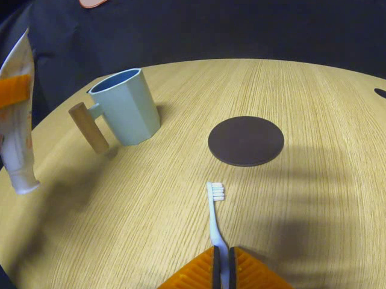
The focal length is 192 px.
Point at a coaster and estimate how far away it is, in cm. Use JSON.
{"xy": [245, 141], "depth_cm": 20.6}
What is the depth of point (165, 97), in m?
0.310
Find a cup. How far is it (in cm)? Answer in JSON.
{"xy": [125, 106], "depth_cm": 18.3}
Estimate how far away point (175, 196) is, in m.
0.171
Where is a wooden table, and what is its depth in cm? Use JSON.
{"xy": [346, 199], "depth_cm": 14.5}
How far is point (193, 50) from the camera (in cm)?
43.2
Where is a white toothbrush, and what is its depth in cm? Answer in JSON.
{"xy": [215, 217], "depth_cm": 15.3}
